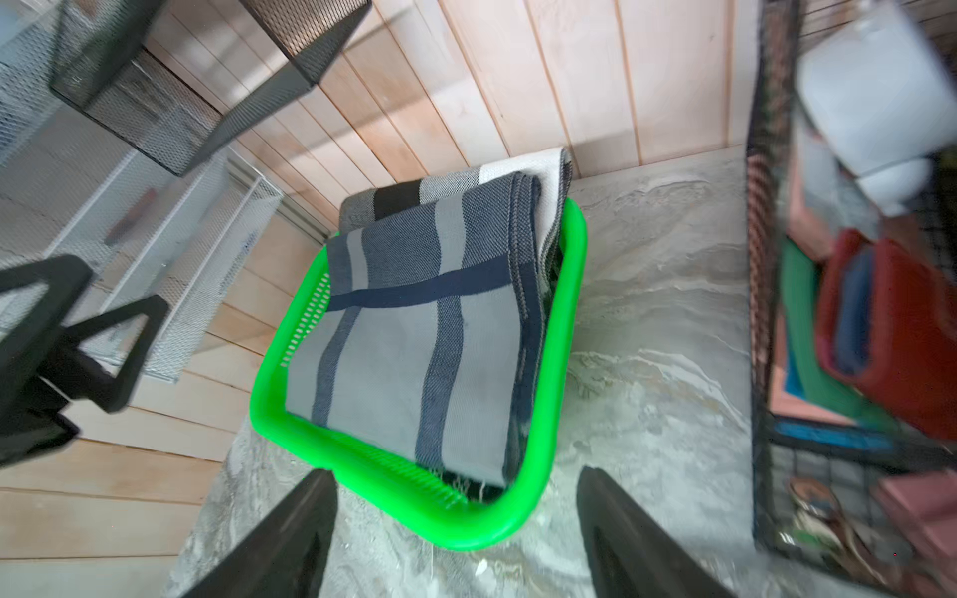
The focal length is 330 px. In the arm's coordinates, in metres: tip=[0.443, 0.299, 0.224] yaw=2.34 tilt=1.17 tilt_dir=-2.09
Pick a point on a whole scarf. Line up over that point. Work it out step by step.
Whole scarf: at (414, 337)
Spot straight below the gripper: (623, 528)
Gap right in the picture ≈ -0.126 m
Gap up in the picture ≈ 0.134 m
Picture right, in the arm's axes = (cos(yaw), sin(yaw)) = (cos(2.34), sin(2.34)) = (-0.696, 0.718)
Picture up, in the arm's axes = (-sin(yaw), cos(yaw)) = (-0.718, -0.696)
Move = gap right · picture right + gap up · picture up = -0.126 · (-0.696, 0.718) + 0.134 · (-0.718, -0.696) = (-0.009, -0.184) m
New position = tip + move = (0.443, 0.299) + (-0.009, -0.184) = (0.434, 0.115) m
Distance to move = √((-0.009)² + (-0.184)²) = 0.184 m
Lined up before the move (within 0.02 m)? 0.184 ≥ 0.02, so no
